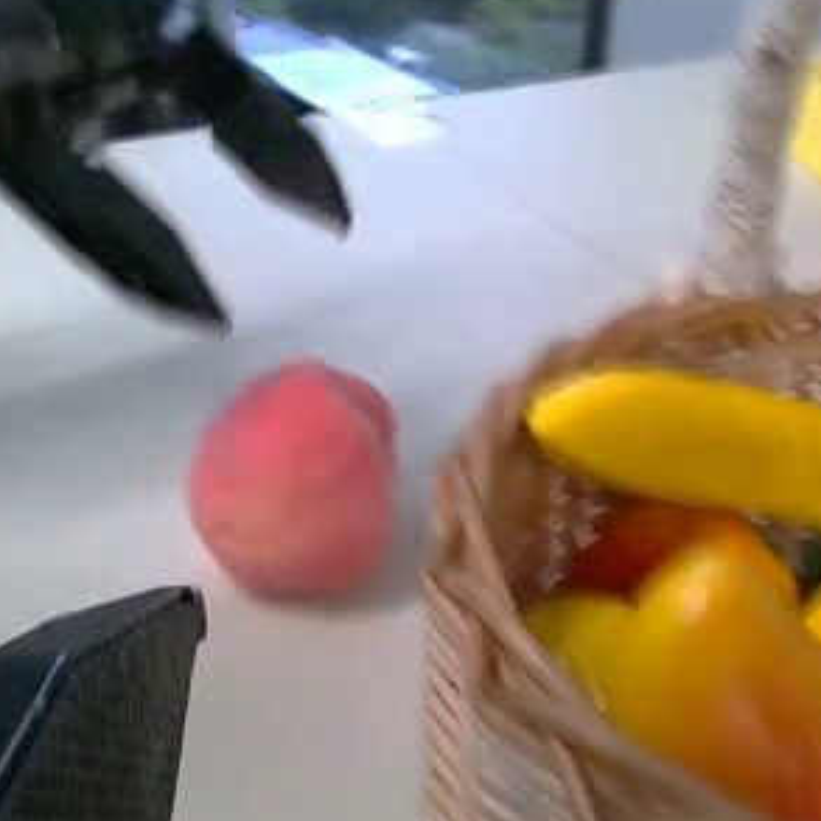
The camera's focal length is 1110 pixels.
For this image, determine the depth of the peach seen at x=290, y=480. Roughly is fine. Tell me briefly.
32 cm from the camera.
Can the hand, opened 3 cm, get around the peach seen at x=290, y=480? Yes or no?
No.
